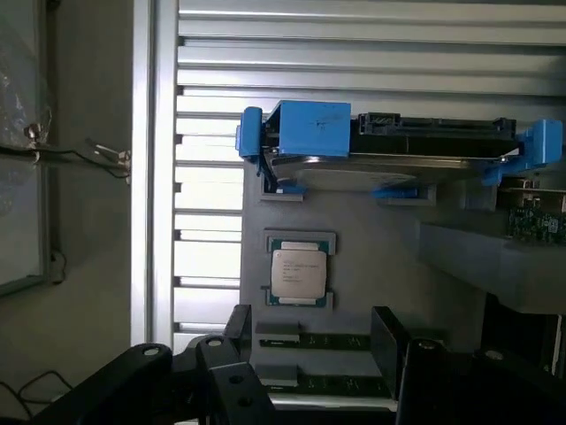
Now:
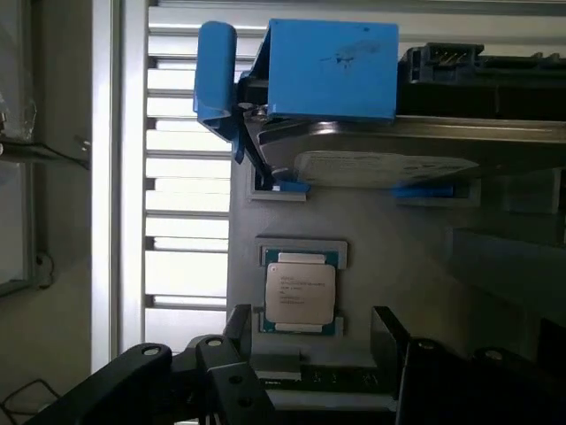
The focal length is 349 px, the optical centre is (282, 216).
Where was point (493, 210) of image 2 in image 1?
[452, 208]
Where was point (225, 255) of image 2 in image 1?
[239, 244]
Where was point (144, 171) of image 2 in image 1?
[174, 177]
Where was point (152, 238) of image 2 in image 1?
[179, 231]
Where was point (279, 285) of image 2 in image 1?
[282, 267]
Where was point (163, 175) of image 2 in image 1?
[188, 180]
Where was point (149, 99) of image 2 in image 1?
[178, 120]
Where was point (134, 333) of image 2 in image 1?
[165, 308]
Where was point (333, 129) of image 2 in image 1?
[316, 159]
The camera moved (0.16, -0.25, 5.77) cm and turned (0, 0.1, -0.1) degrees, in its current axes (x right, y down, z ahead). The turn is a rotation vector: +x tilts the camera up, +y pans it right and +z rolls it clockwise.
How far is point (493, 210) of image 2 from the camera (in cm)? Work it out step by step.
In image 1: (452, 208)
Lens distortion: small
Corrected for the turn = (452, 208) rotated by (0, -0.1, 0.1) degrees = (451, 208)
Disparity in x = 451 - 493 = -42 px
Pixels from centre = 451 - 282 = 169 px
Depth = (focal length × move right - pixels from centre × move ahead) / disparity = (349 × 0.16 - 169 × 5.77) / (-42) = (55.84 - 975.13) / (-42) = -919.29 / (-42) = 21.9 cm
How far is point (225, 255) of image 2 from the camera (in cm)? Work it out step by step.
In image 1: (239, 244)
Lens distortion: small
Corrected for the turn = (239, 244) rotated by (0, -0.1, 0.1) degrees = (238, 244)
Disparity in x = 238 - 225 = 13 px
Pixels from centre = 238 - 282 = -44 px
Depth = (focal length × move right - pixels from centre × move ahead) / disparity = (349 × 0.16 - (-44) × 5.77) / 13 = (55.84 - (-253.88)) / 13 = 309.72 / 13 = 23.8 cm
